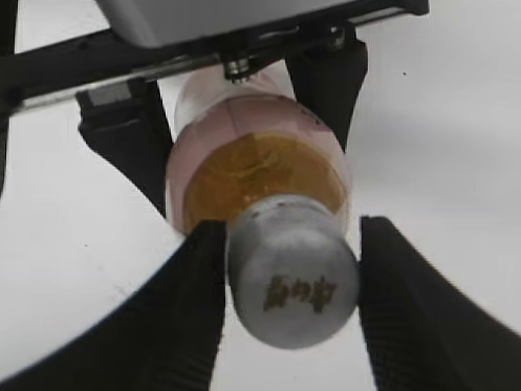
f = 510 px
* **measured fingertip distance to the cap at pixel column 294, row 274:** 1.2 cm
